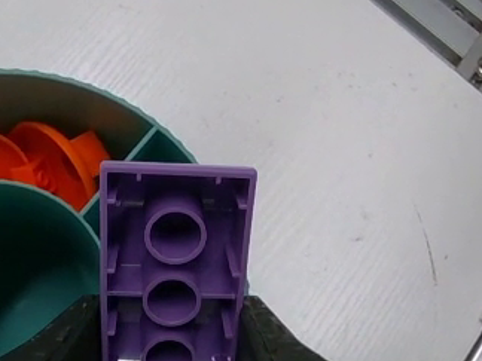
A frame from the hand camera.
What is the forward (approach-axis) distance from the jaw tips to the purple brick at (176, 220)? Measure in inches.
0.3 inches

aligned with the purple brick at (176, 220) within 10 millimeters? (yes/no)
no

